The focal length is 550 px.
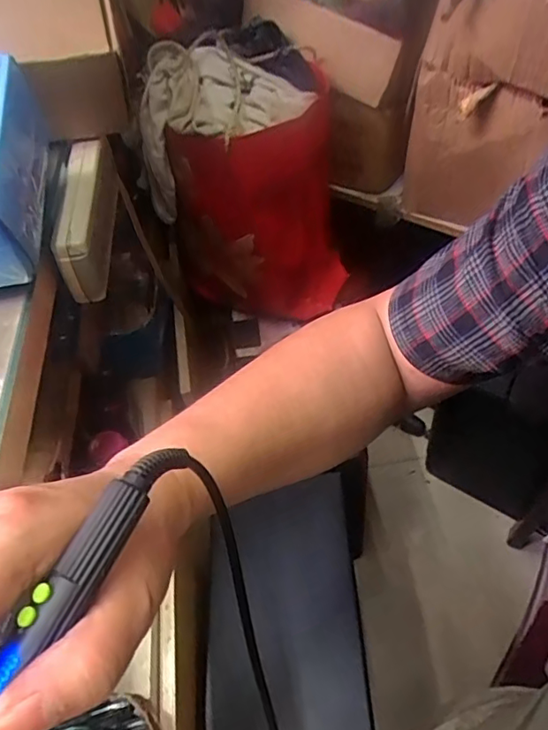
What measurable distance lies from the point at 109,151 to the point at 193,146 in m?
0.18

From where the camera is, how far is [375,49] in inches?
29.84

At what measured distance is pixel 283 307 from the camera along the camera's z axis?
0.96 meters

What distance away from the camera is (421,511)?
4.016 feet

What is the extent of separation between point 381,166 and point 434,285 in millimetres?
639

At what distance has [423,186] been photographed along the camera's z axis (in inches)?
33.94

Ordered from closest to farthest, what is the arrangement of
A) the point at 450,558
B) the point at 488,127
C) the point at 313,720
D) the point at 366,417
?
the point at 366,417, the point at 313,720, the point at 488,127, the point at 450,558

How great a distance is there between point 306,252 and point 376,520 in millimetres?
630

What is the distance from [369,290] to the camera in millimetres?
1134

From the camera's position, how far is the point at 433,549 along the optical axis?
1180mm

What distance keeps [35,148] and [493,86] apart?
0.53 meters

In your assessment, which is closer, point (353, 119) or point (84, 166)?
point (84, 166)

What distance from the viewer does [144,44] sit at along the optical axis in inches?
33.40

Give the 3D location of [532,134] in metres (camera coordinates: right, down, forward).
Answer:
(0.317, -0.282, 0.678)

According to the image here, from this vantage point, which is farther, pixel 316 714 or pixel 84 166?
pixel 316 714

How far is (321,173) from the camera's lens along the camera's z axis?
871mm

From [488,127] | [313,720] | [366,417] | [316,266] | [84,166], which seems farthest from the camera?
[316,266]

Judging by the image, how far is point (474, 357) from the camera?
364 mm

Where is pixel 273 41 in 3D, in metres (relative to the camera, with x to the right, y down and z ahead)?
(-0.001, -0.469, 0.803)

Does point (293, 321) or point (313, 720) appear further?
point (293, 321)

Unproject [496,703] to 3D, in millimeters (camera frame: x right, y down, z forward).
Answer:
(188, 286, 467)

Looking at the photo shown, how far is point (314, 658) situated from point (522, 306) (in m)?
0.49

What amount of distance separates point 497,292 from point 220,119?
508 mm
